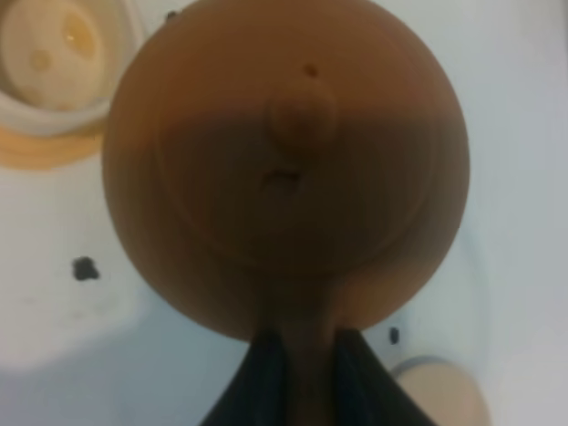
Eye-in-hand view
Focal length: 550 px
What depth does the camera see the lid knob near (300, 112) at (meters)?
The lid knob near (300, 112) sits about 0.121m away.
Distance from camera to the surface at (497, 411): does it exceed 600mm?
no
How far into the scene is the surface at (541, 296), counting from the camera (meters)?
It's roughly 0.363m from the lens.
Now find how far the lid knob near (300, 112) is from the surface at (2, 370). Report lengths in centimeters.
Around 14.3cm, point to point.
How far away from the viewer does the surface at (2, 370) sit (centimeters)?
Somewhere near 19.0cm.
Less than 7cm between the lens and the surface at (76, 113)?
no
